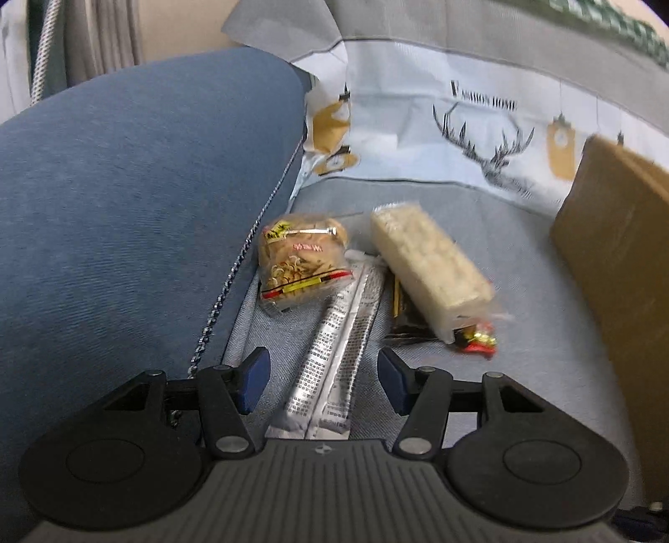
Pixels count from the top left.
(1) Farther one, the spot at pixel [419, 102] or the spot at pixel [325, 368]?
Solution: I think the spot at pixel [419, 102].
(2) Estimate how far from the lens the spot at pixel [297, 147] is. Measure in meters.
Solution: Looks like 0.345 meters.
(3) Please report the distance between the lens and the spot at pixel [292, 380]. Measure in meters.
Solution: The camera is 0.176 meters from the spot at pixel [292, 380].
